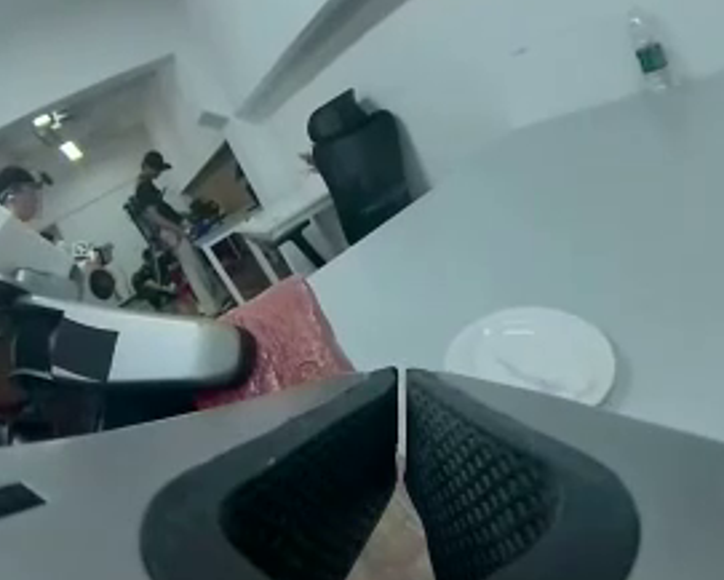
Which one is less deep in the scene, the plate at x=527, y=354 or the point at x=364, y=33?
plate at x=527, y=354
Camera distance of the point at x=666, y=217 (meters)? Digits only.
0.382
depth of the point at x=706, y=367
Measure in meters. Digits only.
0.230
